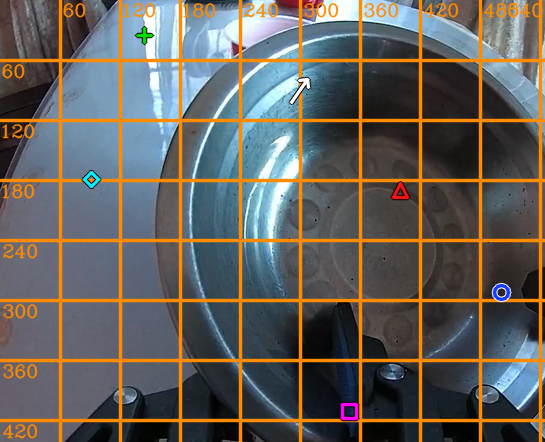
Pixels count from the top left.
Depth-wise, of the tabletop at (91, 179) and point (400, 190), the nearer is point (400, 190).
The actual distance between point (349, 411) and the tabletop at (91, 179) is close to 0.222 m.
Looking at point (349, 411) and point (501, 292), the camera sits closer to point (349, 411).
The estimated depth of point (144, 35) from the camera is 0.356 m.
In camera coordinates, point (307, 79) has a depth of 0.117 m.
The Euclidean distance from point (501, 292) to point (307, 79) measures 0.134 m.
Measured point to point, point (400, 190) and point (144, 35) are 0.409 m apart.
